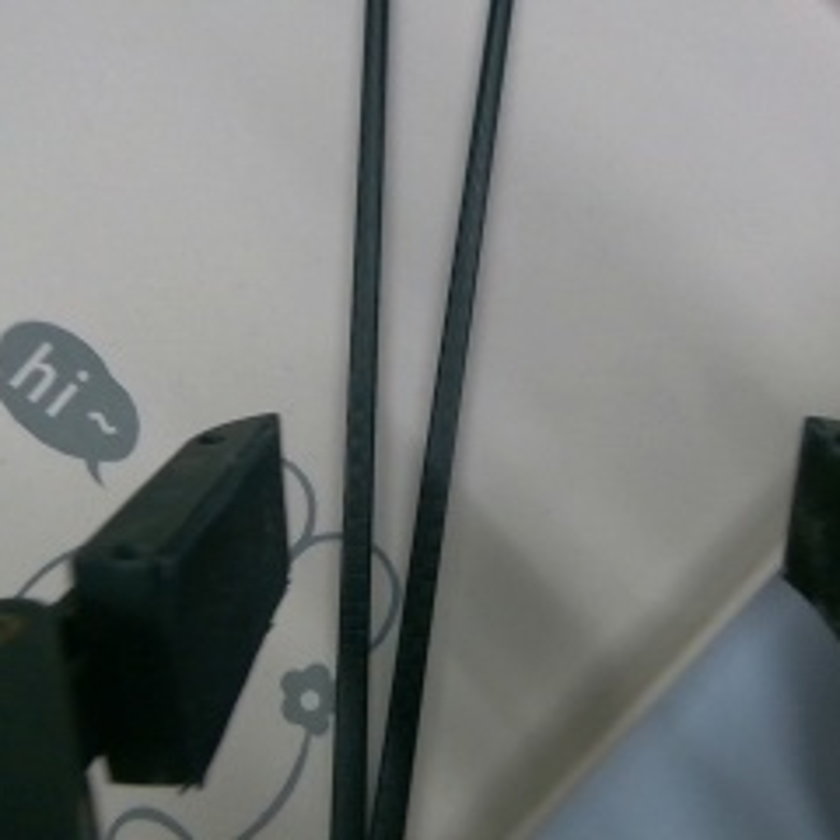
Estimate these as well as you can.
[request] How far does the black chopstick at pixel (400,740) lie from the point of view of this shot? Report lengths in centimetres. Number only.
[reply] 13.7
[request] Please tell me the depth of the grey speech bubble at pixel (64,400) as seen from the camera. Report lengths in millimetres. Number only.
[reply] 142
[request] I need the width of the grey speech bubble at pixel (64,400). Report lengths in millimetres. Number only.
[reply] 18
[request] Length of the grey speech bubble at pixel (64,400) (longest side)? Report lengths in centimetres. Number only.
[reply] 3.3
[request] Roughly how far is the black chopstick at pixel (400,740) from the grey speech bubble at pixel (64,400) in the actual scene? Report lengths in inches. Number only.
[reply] 3.5
